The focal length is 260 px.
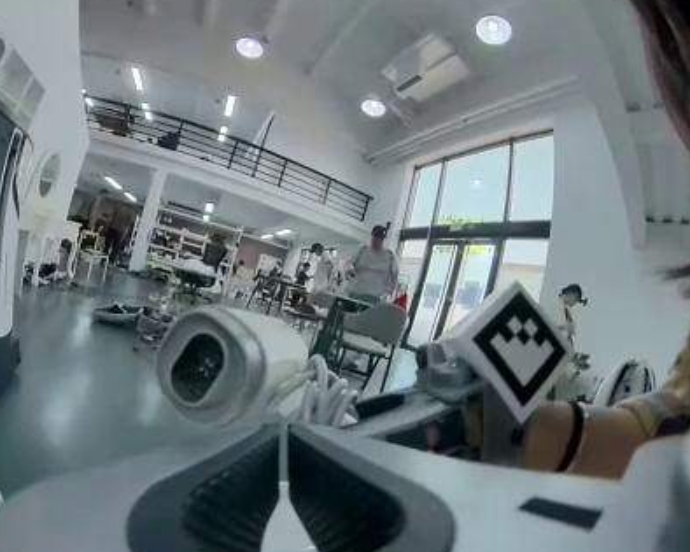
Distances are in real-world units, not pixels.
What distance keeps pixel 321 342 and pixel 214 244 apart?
2.187 metres

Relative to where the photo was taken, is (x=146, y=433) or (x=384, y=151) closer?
(x=146, y=433)

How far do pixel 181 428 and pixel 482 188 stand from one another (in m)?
5.585

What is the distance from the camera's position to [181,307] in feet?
9.475

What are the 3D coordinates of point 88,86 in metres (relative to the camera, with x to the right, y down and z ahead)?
(-6.303, -5.294, 4.082)

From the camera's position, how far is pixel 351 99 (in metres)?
5.960

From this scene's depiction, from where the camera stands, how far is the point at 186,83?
492.7 cm

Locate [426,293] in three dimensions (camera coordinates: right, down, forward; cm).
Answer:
(168.1, 34.6, 550.0)

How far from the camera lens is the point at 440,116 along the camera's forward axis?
504.4cm

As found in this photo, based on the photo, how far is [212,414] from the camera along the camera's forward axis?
0.381 ft

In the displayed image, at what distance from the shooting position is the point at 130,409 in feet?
2.718

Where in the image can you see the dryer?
(225, 361)

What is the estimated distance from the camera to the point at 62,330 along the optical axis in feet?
3.611

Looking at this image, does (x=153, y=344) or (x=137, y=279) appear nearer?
(x=153, y=344)

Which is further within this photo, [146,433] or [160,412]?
[160,412]

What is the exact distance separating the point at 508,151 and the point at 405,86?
6.992 feet

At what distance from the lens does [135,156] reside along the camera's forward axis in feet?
12.905

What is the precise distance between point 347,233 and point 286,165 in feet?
7.262
